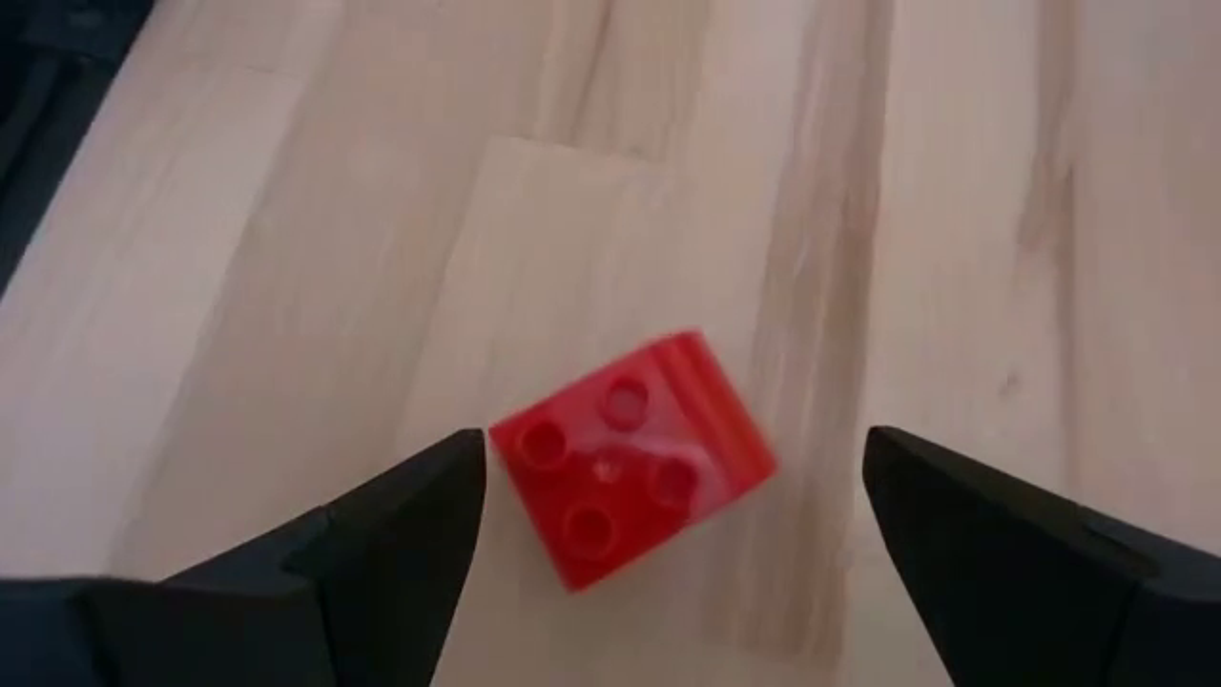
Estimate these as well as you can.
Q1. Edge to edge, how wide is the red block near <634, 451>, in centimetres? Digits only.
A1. 2.9

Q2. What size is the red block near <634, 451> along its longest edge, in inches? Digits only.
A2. 1.7

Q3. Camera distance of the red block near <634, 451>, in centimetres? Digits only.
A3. 10.3

